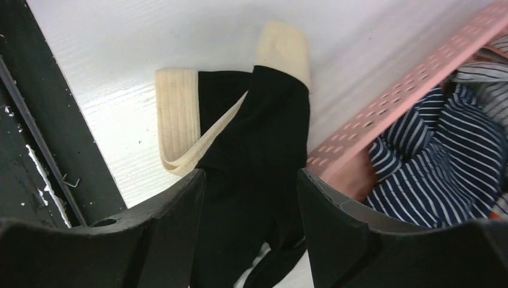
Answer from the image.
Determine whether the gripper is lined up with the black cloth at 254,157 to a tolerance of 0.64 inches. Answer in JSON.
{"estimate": false}
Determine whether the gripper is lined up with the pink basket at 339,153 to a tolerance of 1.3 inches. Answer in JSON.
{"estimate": false}
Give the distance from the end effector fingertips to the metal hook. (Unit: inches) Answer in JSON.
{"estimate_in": 6.7}
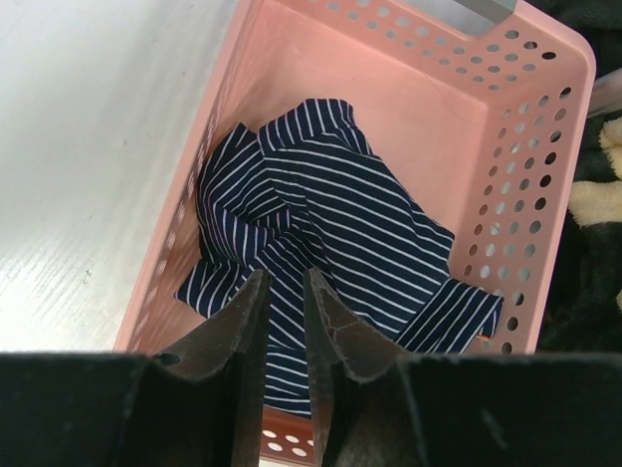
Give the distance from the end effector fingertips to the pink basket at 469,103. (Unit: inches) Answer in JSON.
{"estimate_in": 10.0}
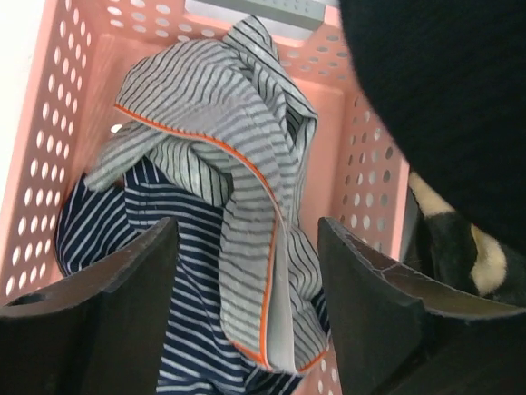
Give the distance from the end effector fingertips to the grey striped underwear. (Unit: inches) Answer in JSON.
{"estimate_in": 2.6}
